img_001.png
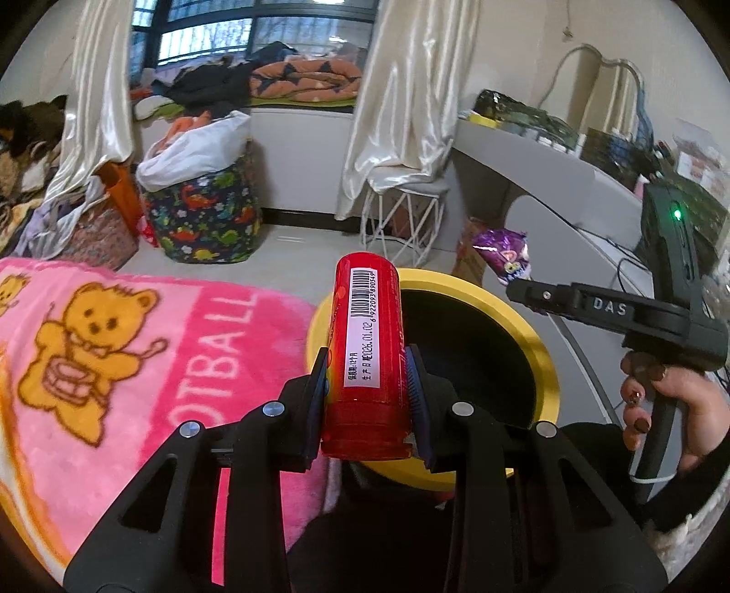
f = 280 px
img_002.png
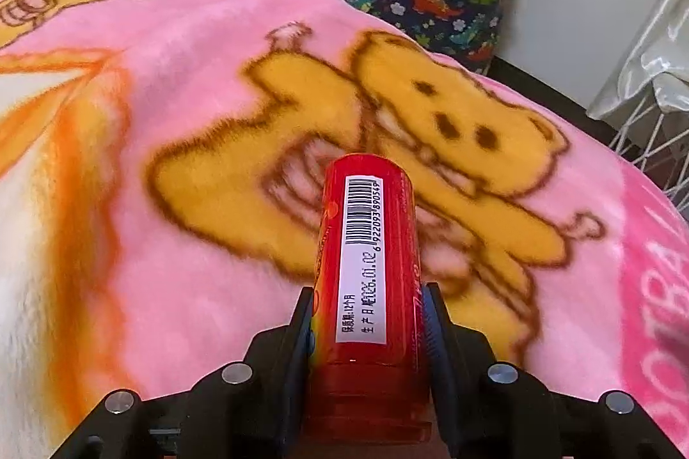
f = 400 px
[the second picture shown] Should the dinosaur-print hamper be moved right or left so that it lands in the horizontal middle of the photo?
Left
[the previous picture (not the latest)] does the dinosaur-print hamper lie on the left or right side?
Left
